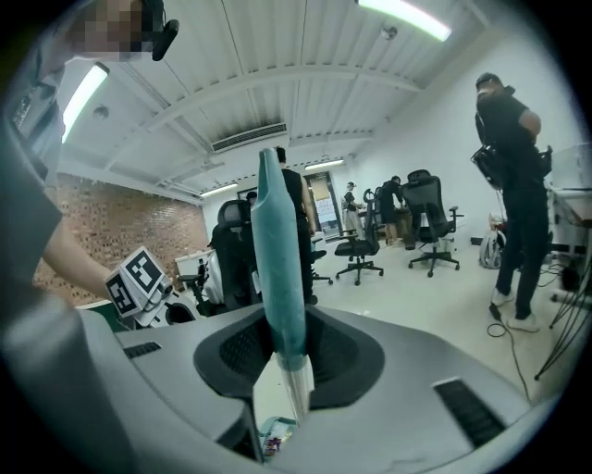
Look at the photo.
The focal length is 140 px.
**Question:** What's the distance to the spot at (x=265, y=106) from the camera position? Give it in feet. Round it. Format: JSON
**Answer:** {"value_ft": 6}

**Question:** Guess how far the spot at (x=251, y=122) is from the lens. Give it in feet. Round it. Format: JSON
**Answer:** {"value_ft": 7}

**Question:** Would the spot at (x=278, y=143) be more than 4ft from the camera in this shot? Format: JSON
**Answer:** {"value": true}

